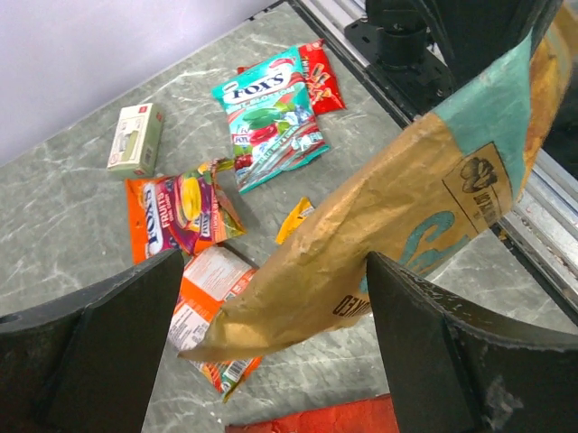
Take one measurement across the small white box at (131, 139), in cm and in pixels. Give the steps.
Actual size ≈ 6.7 cm
Opposite edges: (113, 135), (159, 146)
Size in the image = √((159 - 113)² + (146 - 135)²) = 47 px
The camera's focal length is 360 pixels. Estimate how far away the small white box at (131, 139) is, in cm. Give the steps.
Distance = focal length × actual size / size in the image = 360 × 6.7 / 47 = 51.3 cm
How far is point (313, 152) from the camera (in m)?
0.447
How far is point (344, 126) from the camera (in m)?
0.483
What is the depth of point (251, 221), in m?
0.458
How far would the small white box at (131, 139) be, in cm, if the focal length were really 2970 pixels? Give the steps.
Distance = focal length × actual size / size in the image = 2970 × 6.7 / 47 = 423.4 cm
